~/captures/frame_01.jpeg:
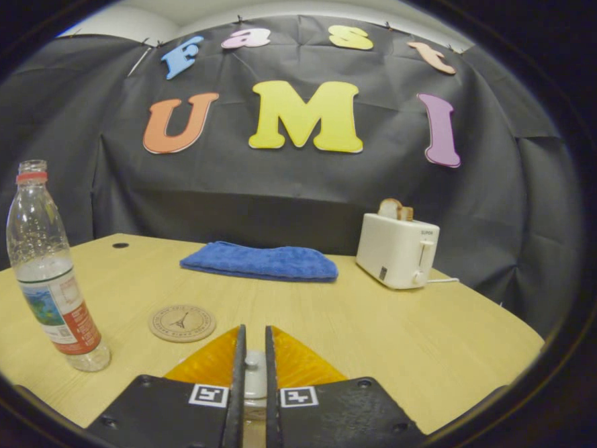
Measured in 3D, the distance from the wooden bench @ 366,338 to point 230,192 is 60.4 cm.
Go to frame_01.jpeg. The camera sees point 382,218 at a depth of 52.4 cm.
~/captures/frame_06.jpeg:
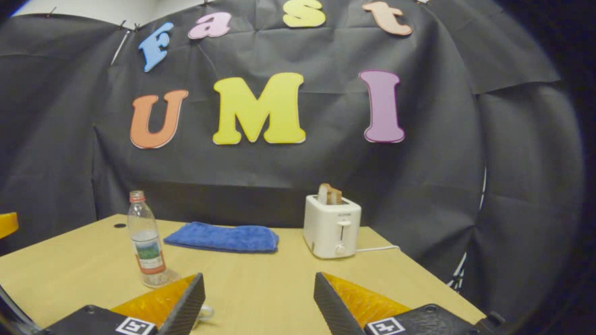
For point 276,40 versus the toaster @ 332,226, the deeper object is point 276,40.
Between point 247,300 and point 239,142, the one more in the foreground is point 247,300.
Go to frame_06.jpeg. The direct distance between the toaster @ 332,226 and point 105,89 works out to 120.0 cm.
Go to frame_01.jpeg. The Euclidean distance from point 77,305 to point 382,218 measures 58.3 cm.
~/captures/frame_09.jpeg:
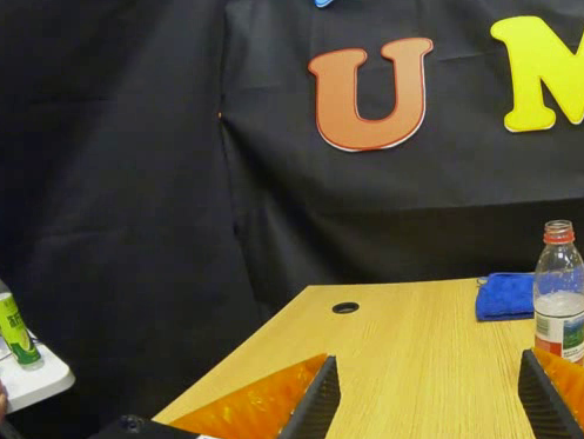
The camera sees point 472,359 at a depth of 39.7 cm.
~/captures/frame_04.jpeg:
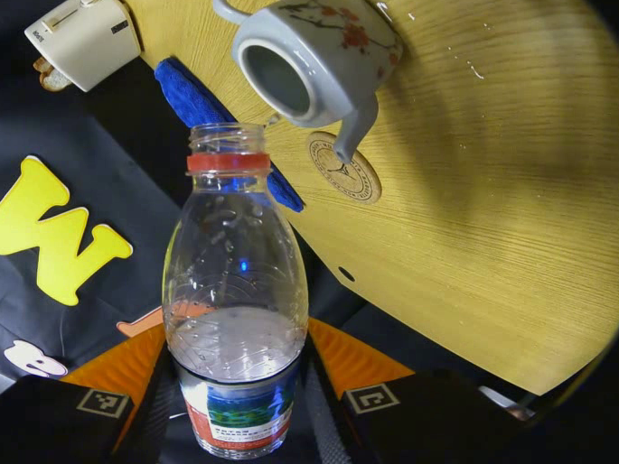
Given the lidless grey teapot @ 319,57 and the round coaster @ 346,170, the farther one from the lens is the round coaster.
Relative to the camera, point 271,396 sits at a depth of 9.9 cm.
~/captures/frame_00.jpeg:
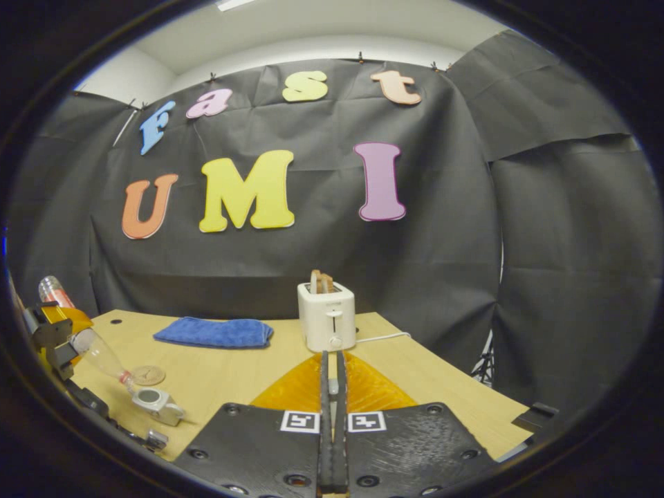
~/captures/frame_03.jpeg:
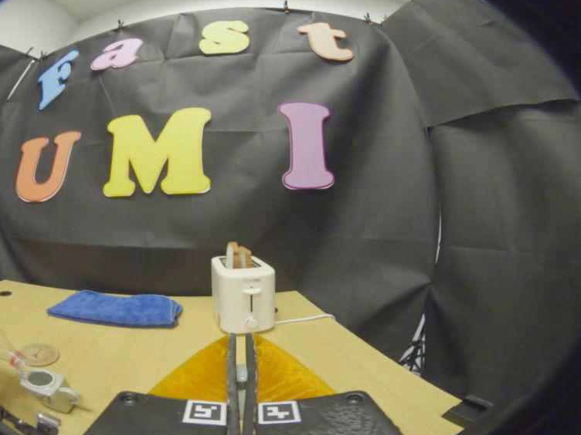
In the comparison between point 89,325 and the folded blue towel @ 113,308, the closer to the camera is point 89,325.
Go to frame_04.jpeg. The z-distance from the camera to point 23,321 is 45.5 cm.
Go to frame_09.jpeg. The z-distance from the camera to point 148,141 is 73.4 cm.
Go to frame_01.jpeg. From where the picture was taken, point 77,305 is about 10.0 cm away.
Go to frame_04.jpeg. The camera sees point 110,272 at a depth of 53.3 cm.
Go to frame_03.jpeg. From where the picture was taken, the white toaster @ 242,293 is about 48.2 cm away.
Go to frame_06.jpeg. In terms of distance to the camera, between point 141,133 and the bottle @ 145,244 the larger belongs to point 141,133.
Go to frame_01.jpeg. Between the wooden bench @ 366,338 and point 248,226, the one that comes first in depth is the wooden bench @ 366,338.
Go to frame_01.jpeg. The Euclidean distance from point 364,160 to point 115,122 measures 92.9 cm.
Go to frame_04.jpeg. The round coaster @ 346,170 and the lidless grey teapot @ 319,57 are 25.0 cm apart.
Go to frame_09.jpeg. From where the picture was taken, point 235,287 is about 85.1 cm away.
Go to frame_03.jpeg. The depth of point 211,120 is 71.2 cm.
